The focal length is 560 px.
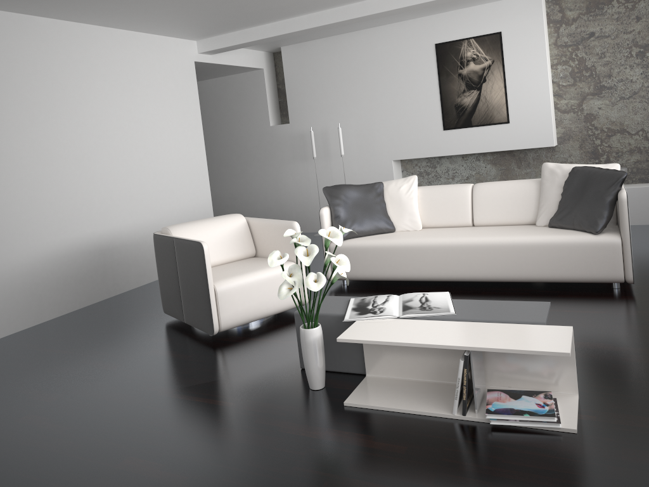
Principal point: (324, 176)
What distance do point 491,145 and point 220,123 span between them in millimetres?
3824

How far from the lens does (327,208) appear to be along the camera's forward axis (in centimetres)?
461

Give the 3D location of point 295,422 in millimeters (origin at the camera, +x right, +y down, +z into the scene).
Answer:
(-126, 1074, 2437)

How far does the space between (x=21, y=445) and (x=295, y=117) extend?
17.7ft

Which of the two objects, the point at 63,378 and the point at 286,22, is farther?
the point at 286,22

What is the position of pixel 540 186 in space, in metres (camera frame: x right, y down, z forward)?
(1.71, 0.08, 4.41)

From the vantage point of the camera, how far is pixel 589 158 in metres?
6.07

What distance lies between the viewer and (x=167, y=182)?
583 cm

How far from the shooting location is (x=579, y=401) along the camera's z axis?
234 centimetres

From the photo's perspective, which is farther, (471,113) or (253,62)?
(253,62)

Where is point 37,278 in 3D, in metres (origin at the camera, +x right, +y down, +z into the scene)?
(-2.31, 0.82, 4.50)

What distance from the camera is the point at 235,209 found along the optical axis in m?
8.06

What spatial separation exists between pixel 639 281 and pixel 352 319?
2.32 meters

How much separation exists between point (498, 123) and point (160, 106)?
3.67 metres

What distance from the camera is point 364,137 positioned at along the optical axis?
22.9 feet

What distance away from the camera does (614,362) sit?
8.76 ft

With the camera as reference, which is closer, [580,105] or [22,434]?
[22,434]

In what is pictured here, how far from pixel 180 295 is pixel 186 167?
8.09 ft

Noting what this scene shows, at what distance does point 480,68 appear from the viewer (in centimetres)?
623

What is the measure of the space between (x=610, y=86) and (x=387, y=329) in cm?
463

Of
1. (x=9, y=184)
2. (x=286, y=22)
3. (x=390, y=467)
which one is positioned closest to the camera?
(x=390, y=467)

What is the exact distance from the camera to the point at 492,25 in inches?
241

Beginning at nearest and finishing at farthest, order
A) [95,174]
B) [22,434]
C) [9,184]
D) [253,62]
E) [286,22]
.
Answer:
[22,434] < [9,184] < [95,174] < [286,22] < [253,62]
